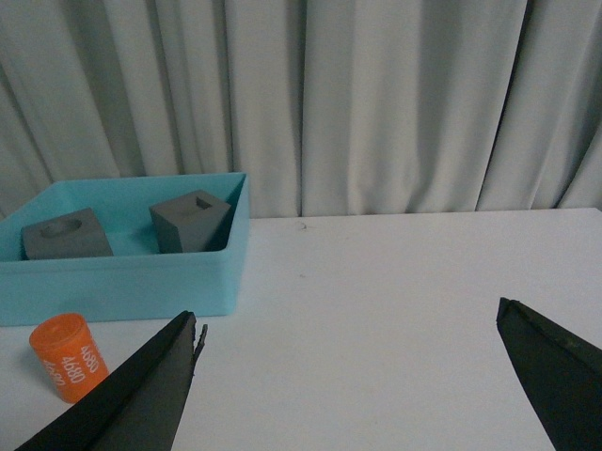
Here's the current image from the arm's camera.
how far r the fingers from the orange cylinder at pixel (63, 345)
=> From the end effector fingertips to the orange cylinder at pixel (63, 345) it is 35.1 cm.
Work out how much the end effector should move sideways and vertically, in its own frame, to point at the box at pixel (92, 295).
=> The alignment correction needed for the box at pixel (92, 295) in the tool frame is 26.3 cm left and 22.6 cm down.
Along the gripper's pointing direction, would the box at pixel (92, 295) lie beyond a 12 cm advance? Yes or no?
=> Yes
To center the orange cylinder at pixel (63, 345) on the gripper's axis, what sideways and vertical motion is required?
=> In the end effector's frame, pointing the fingers straight at the orange cylinder at pixel (63, 345) calls for a shift of 23.2 cm left and 19.9 cm down.
